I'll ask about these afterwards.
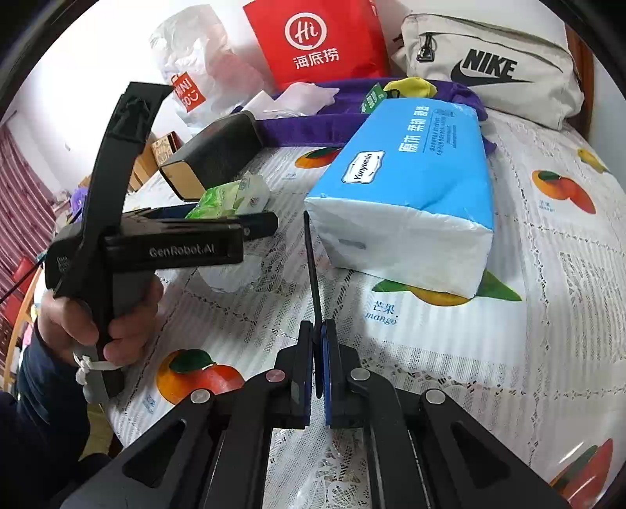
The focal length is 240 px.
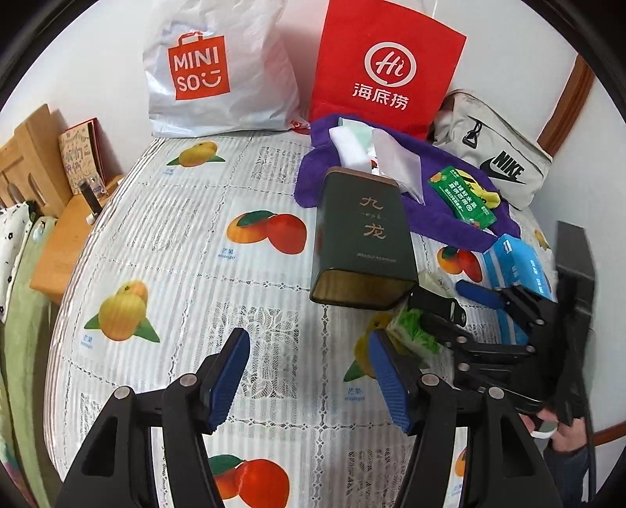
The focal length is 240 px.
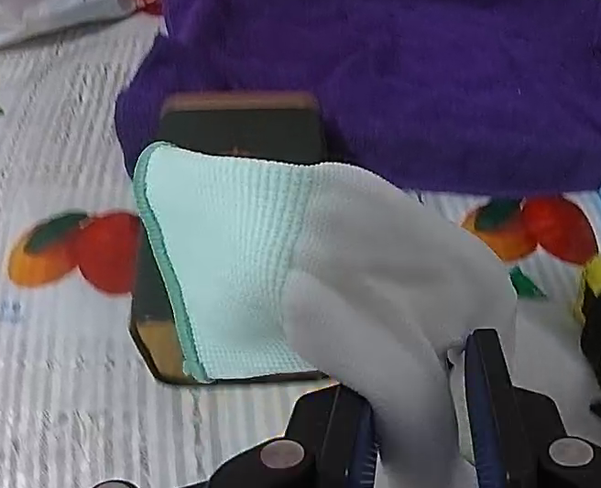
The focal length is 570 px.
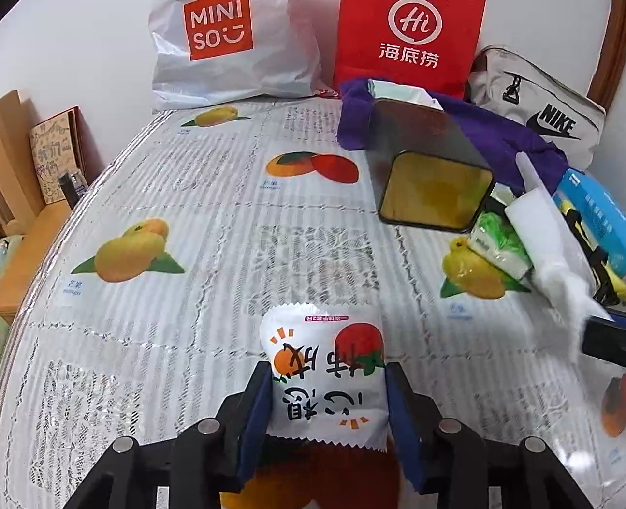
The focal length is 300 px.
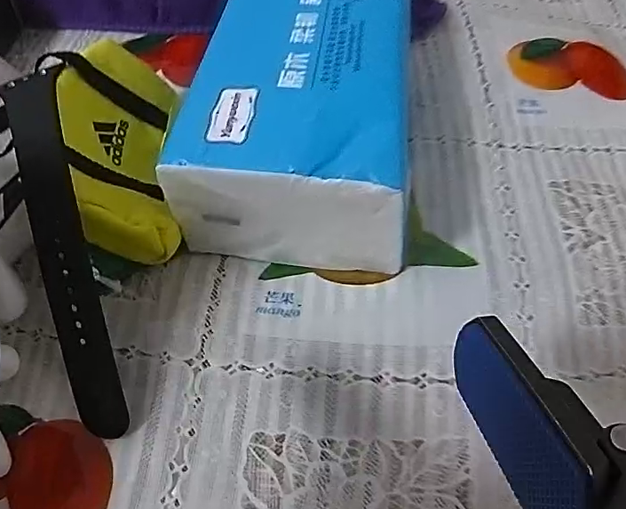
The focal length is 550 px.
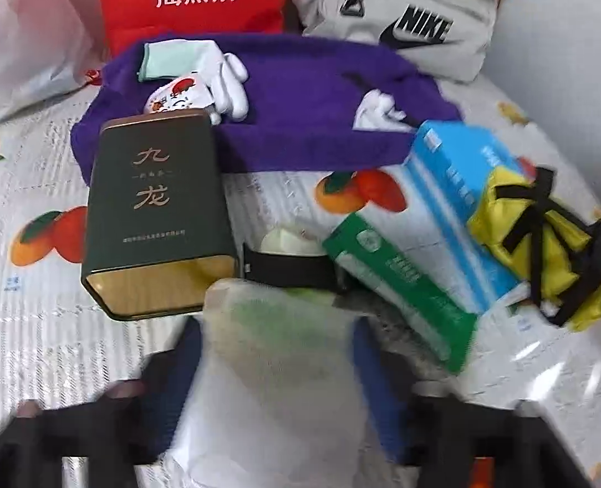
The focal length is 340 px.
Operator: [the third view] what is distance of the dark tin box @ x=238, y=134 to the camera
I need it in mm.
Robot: 245 mm
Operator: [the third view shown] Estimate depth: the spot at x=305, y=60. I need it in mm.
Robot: 369 mm
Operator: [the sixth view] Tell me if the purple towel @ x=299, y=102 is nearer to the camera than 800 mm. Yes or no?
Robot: yes
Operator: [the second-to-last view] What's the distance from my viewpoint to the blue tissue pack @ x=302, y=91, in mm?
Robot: 194 mm
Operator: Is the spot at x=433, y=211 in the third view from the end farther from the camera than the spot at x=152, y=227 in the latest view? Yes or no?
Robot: yes
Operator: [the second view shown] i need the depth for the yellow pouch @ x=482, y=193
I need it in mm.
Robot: 281 mm
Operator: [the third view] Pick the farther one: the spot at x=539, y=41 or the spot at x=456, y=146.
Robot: the spot at x=539, y=41
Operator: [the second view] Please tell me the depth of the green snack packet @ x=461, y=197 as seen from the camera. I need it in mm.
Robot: 300 mm
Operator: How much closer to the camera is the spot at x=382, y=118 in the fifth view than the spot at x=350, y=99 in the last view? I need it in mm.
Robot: 166 mm
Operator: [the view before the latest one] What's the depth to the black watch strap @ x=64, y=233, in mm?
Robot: 173 mm
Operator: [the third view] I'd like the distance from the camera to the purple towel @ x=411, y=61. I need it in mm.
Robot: 378 mm
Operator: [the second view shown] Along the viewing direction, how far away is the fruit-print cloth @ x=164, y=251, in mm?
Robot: 214 mm
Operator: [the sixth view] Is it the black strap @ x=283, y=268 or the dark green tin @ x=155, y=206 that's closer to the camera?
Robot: the dark green tin
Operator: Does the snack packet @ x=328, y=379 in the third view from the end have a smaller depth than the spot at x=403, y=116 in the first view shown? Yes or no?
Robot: yes
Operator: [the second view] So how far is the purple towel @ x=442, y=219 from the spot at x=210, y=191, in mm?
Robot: 282 mm
